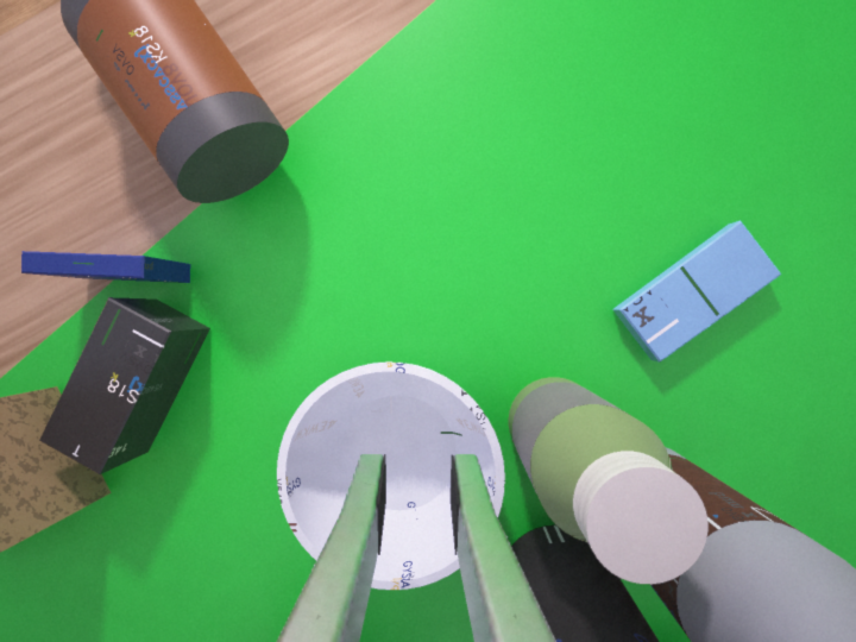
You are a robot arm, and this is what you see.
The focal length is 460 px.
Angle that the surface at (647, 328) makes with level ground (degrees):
0
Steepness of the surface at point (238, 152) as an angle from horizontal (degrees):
90
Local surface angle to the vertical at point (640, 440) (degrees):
23
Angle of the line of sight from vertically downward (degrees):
3
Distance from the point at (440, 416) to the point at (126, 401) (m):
0.140
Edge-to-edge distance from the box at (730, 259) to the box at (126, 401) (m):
0.198
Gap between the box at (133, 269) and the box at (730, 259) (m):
0.209
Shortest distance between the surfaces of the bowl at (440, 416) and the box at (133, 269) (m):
0.086
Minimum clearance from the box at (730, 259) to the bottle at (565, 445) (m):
0.033
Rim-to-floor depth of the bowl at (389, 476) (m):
0.032
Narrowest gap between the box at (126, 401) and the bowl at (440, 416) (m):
0.064
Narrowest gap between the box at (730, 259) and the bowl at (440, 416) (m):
0.080
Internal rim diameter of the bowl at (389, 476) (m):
0.089
